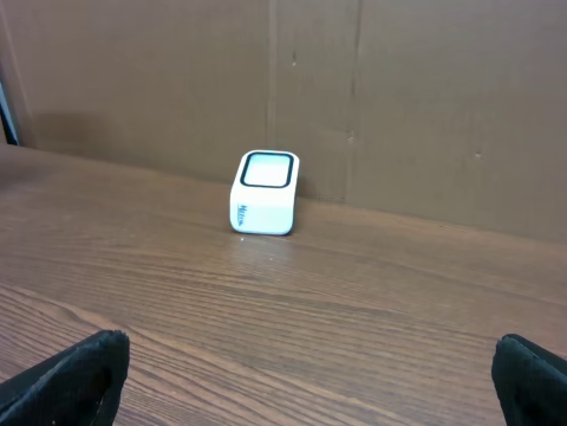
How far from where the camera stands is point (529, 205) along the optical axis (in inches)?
20.95

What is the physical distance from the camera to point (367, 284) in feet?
1.45

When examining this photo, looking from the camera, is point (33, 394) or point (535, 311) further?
point (535, 311)

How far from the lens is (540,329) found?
0.37 metres

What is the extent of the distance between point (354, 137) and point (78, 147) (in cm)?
63.3

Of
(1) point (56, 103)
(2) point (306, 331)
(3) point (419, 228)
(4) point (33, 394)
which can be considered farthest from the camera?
(1) point (56, 103)

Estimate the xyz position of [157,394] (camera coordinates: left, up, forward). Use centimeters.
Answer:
(9.8, -14.2, 30.8)

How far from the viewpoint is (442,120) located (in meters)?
0.54

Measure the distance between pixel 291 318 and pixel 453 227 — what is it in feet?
1.07

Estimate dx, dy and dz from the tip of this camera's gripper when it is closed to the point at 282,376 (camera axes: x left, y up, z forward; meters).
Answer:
(0.007, -0.103, 0.228)

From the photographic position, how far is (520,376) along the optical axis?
79 millimetres

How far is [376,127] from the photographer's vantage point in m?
0.58

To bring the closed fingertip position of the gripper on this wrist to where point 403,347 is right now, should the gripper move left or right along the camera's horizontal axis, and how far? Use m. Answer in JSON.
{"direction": "right", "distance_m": 0.105}

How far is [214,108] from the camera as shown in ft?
2.28

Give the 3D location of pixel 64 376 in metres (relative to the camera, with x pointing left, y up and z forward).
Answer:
(0.042, -0.031, 0.076)

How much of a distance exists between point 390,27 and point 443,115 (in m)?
0.14

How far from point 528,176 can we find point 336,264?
0.31 m

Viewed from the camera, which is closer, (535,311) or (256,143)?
(535,311)

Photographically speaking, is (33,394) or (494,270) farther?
(494,270)

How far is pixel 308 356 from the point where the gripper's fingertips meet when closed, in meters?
0.26

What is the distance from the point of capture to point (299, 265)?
47.7 cm

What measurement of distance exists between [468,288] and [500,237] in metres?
0.17

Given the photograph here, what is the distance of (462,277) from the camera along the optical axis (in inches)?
17.88

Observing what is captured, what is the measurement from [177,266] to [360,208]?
313 millimetres

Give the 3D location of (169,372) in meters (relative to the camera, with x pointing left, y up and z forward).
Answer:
(0.095, -0.133, 0.328)

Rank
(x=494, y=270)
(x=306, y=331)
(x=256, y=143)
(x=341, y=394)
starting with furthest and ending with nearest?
(x=256, y=143) → (x=494, y=270) → (x=306, y=331) → (x=341, y=394)

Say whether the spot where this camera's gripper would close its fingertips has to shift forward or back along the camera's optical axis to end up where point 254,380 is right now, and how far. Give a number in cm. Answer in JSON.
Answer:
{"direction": "forward", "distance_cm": 22.4}
